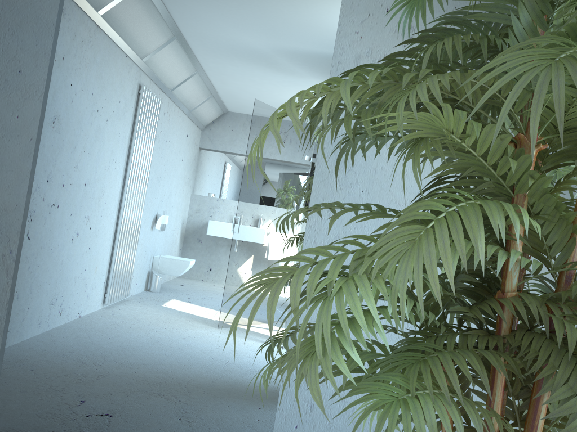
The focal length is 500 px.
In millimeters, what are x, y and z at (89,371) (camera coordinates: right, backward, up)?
(-776, -1951, -608)

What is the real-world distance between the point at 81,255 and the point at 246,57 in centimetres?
101

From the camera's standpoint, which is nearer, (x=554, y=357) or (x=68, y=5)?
(x=554, y=357)

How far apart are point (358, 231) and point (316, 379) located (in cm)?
134

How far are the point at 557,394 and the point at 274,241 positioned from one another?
4.49 ft

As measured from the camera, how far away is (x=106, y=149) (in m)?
1.97

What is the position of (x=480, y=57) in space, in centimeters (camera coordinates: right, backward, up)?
(44, -114, 36)

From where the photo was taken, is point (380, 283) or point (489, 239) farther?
point (489, 239)

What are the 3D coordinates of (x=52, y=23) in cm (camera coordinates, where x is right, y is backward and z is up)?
(-93, -197, 76)

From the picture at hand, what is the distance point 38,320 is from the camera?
6.43ft

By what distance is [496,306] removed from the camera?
811 millimetres

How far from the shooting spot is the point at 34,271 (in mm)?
1965

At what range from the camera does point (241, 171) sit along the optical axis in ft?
6.43

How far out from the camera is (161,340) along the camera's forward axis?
1.95 metres

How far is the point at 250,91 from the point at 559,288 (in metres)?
1.43

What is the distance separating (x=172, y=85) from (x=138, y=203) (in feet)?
1.59

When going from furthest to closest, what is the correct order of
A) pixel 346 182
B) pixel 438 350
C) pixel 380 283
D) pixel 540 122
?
pixel 346 182
pixel 540 122
pixel 438 350
pixel 380 283

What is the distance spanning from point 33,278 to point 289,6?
1.47m

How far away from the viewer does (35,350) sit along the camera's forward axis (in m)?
1.96

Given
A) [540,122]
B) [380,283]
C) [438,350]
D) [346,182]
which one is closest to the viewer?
[380,283]

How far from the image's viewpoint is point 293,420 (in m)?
1.92

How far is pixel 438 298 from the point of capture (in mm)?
639

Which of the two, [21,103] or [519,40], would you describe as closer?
[519,40]
